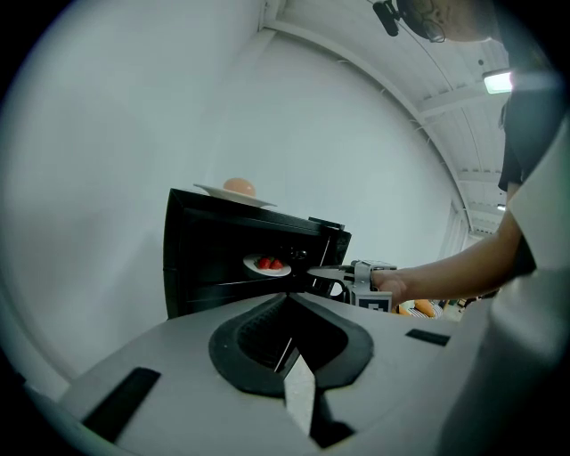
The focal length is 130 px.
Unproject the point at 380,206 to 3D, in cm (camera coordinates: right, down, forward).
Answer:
(94.3, -21.3, 117.2)

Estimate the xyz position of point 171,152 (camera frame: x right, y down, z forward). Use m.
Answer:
(-0.588, -0.384, 0.512)

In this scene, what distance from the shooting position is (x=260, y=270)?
1.168 ft

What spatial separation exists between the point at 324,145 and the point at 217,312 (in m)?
1.156

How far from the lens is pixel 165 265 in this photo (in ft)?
0.472

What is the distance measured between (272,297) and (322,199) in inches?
38.96

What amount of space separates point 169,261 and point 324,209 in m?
1.008

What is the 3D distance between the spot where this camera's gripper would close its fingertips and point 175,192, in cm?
17.6

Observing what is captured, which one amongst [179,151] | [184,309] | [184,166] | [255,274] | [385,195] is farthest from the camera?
[385,195]

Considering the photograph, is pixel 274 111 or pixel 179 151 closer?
pixel 179 151

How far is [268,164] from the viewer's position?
863mm

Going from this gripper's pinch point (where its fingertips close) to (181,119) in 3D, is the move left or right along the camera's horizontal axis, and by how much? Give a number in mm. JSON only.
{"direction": "left", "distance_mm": 558}

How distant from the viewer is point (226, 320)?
0.221ft

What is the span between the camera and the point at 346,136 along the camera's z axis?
3.159ft

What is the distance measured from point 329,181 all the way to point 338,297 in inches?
36.41

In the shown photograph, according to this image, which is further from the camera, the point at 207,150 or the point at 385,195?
the point at 385,195

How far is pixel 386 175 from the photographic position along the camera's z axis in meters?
1.131

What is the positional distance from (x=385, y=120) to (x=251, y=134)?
4.747ft

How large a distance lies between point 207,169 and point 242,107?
0.510 metres

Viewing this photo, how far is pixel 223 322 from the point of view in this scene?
6.4 cm

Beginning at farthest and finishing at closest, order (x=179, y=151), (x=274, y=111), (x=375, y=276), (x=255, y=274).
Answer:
(x=274, y=111) → (x=179, y=151) → (x=255, y=274) → (x=375, y=276)

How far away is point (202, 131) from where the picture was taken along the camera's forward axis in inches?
26.32

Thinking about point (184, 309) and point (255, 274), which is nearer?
point (184, 309)

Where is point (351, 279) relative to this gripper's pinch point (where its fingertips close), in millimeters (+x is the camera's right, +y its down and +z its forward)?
(118, 47, 127)

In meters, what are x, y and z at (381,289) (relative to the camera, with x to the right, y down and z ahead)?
(0.159, 0.102, 0.184)

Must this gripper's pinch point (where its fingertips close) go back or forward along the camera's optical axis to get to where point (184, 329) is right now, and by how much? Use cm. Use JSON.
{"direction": "back", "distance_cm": 5.9}

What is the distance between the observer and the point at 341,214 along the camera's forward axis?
3.503ft
